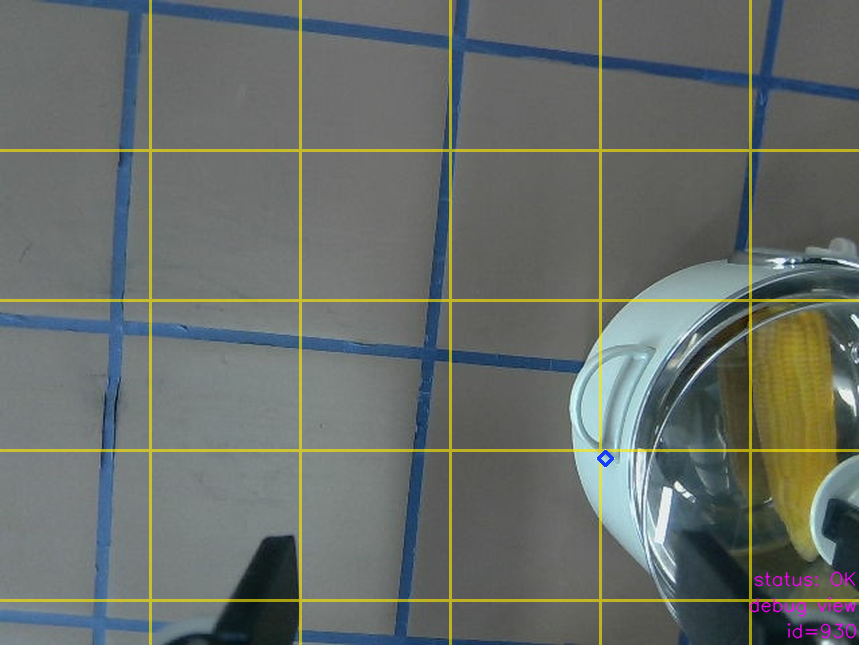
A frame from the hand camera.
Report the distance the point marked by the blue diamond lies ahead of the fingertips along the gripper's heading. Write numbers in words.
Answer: twenty-two centimetres
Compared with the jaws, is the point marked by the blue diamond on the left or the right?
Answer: right
